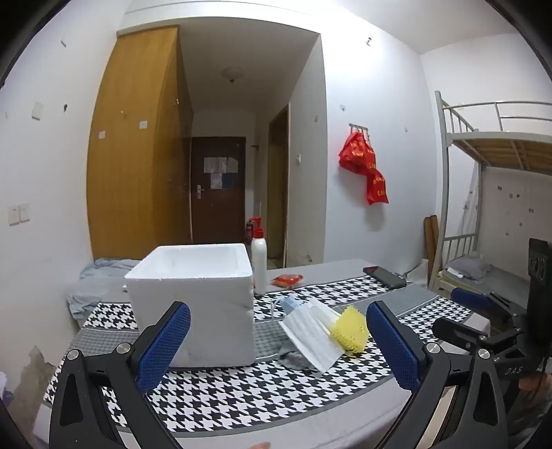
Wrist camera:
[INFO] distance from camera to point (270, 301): 512 millimetres.
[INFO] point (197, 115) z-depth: 3349 millimetres.
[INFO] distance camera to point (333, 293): 556 millimetres.
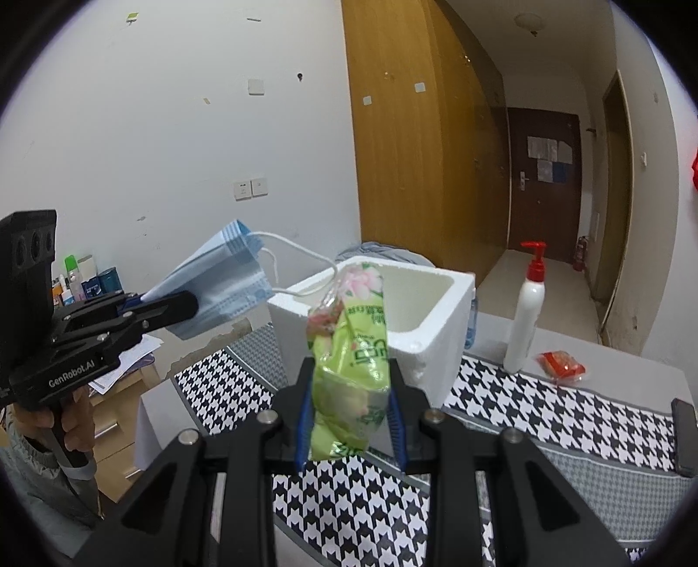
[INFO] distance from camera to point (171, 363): 1001 millimetres.
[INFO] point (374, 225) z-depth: 1689 millimetres.
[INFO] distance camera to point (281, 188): 1239 millimetres.
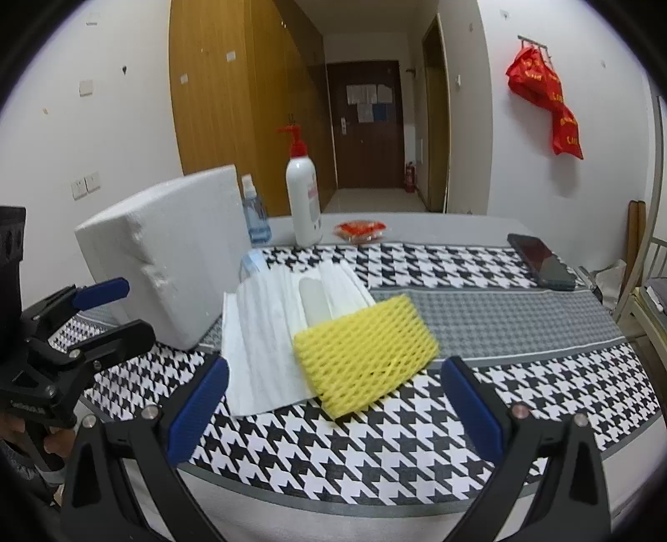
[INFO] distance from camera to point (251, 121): 1182 millimetres.
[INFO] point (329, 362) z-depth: 180 millimetres.
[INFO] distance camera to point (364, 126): 3221 millimetres.
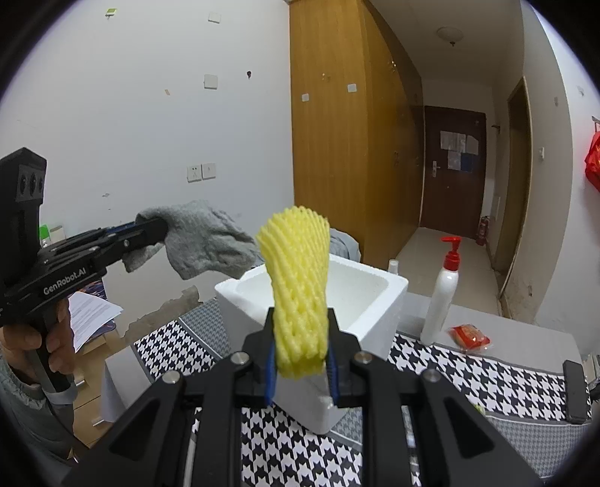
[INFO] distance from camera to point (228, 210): 1297 millimetres.
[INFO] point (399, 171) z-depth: 1932 millimetres.
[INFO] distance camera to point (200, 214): 177 millimetres.
